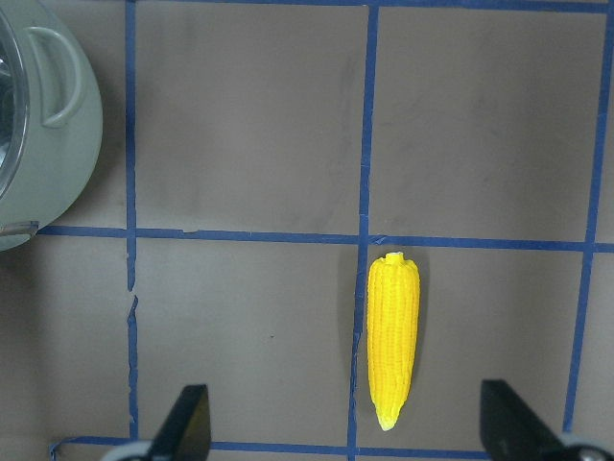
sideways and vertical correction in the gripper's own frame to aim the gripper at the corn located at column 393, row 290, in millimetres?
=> Right: 67 mm, down: 26 mm
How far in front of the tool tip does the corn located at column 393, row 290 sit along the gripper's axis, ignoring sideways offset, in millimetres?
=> Approximately 264 mm
